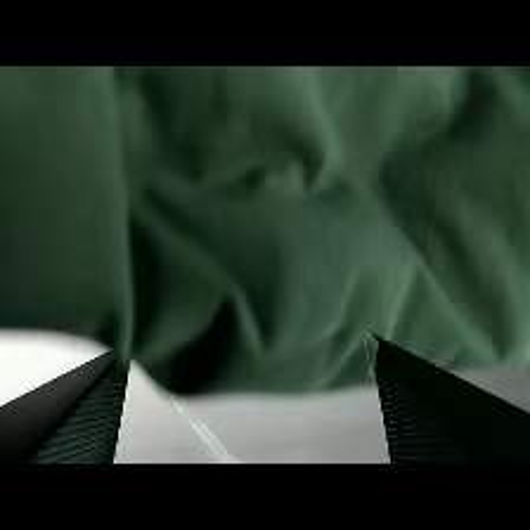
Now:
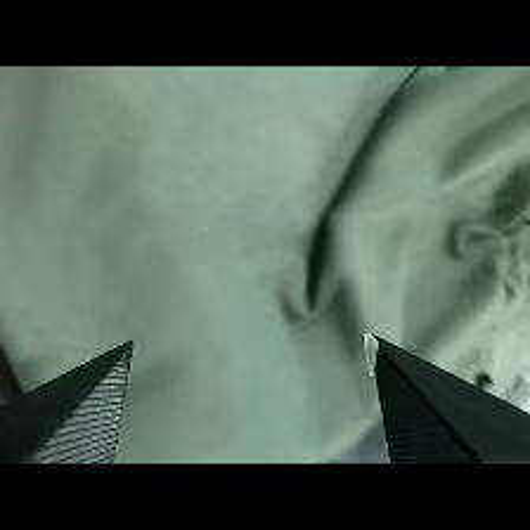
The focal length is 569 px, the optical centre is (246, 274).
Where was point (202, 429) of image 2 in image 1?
out of view
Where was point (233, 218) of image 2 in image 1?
out of view
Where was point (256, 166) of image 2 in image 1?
out of view
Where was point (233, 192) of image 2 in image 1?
out of view
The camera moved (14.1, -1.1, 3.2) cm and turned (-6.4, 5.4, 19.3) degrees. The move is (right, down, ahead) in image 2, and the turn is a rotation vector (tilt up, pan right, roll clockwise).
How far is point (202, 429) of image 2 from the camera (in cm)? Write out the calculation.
Same point in image 1: out of view, so can't triangulate
Depth by eye ≈ 30.2 cm
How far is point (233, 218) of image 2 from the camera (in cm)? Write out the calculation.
Same point in image 1: out of view, so can't triangulate
Depth by eye ≈ 28.9 cm
